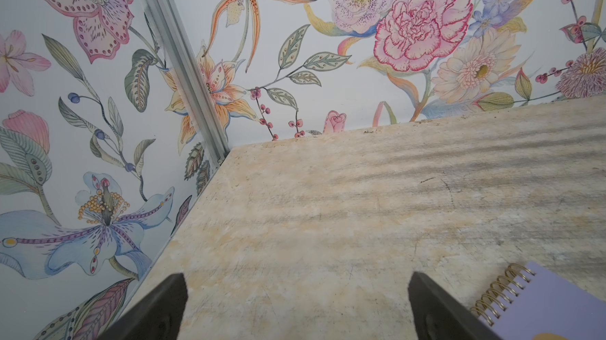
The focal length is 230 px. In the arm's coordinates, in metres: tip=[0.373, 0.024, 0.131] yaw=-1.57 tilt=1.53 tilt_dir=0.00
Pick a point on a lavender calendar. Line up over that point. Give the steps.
Lavender calendar: at (559, 319)
Spot straight below the gripper: below the picture
Offset right in the picture ≈ 0.165 m
Offset up in the picture ≈ 0.030 m
Picture right, in the arm's axes = (cos(yaw), sin(yaw)) = (cos(-1.57), sin(-1.57)) = (0.001, -1.000)
Picture up, in the arm's axes = (-sin(yaw), cos(yaw)) = (1.000, 0.001)
Move = offset right · picture right + offset up · picture up = 0.165 · (0.001, -1.000) + 0.030 · (1.000, 0.001) = (0.030, -0.165) m
Target = tip + move = (0.373, 0.024) + (0.030, -0.165) = (0.403, -0.141) m
Distance to move = √(0.030² + (-0.165)²) = 0.168 m
Lined up before the move (within 0.02 m)? 0.168 ≥ 0.02, so no
